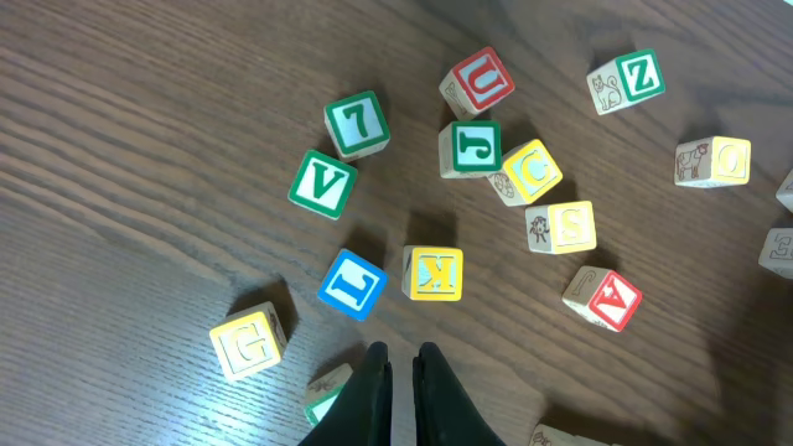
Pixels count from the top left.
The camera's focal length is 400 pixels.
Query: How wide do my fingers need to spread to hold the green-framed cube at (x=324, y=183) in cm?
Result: 2.9 centimeters
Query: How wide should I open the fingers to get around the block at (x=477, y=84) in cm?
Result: 3.9 centimeters
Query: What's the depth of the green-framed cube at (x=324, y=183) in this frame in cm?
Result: 22.1 centimeters
